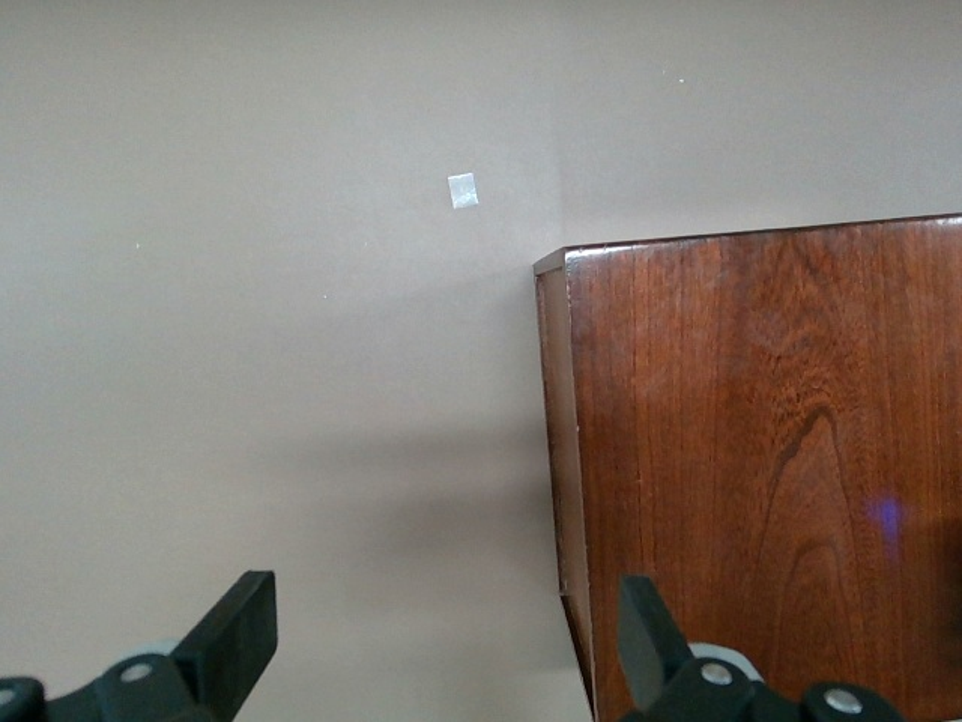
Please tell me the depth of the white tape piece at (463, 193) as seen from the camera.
About 0.553 m.
